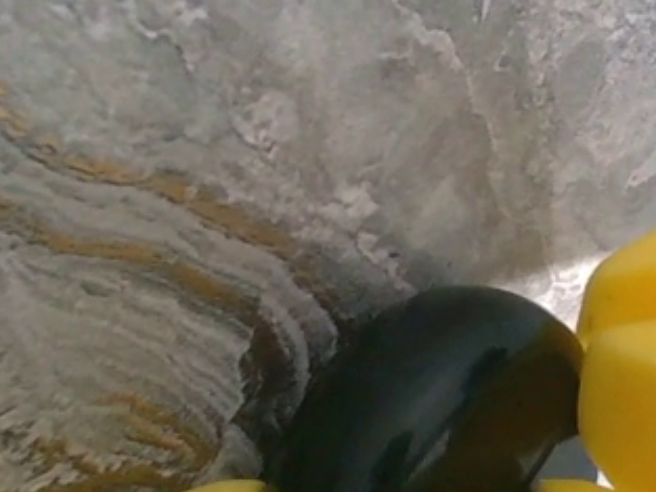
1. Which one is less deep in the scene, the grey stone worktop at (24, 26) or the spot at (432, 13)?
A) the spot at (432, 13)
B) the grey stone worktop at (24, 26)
B)
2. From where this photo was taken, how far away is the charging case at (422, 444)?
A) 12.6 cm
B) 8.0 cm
B)
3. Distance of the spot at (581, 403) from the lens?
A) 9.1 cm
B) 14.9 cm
A)
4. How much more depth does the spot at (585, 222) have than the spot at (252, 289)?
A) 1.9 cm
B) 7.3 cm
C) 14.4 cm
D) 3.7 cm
D)
